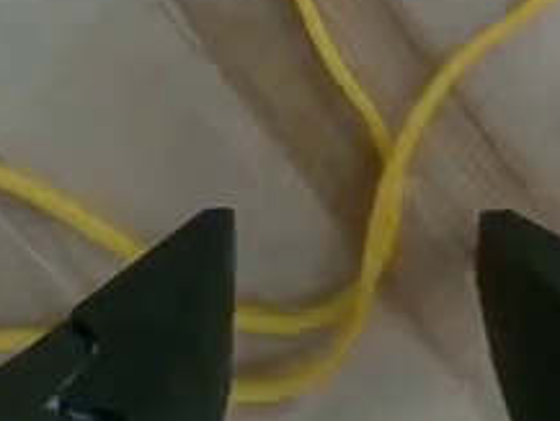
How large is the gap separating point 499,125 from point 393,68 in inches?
0.62

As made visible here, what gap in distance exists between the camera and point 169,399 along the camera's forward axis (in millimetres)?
68

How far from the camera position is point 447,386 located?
119 millimetres

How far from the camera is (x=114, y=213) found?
0.385 feet

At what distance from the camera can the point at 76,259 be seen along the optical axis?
0.393 feet

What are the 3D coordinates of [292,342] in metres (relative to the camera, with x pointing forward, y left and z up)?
(0.119, -0.002, -0.018)

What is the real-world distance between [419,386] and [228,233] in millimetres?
40

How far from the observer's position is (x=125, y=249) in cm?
11.7

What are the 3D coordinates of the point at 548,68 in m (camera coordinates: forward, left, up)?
(0.107, -0.035, 0.018)

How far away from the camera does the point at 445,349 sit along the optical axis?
0.12 meters

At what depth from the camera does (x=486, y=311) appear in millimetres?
105

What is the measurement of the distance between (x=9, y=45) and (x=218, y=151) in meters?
0.03

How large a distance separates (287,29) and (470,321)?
47 mm

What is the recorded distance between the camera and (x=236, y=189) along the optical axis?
11.5 centimetres

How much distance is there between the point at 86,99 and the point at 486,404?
2.72 inches

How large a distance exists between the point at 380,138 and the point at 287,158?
13mm

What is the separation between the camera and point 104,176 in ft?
0.38

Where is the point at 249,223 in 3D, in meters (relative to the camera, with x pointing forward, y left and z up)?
(0.116, 0.004, -0.001)
